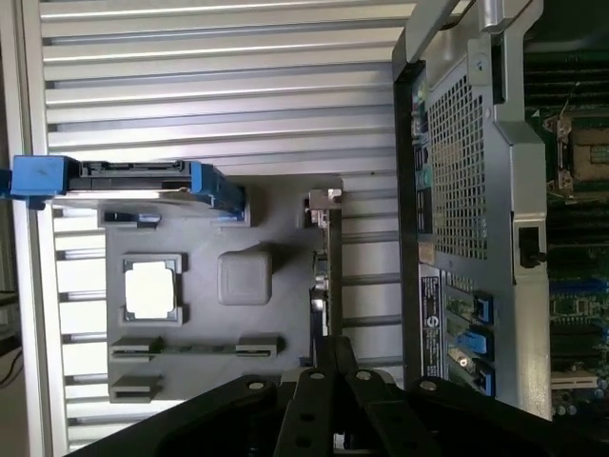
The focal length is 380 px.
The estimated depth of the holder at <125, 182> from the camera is 19.5 cm.
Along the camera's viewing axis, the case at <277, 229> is 34.6 cm out.
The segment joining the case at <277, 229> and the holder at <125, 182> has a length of 16.8 cm.
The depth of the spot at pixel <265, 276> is 20.6 cm.
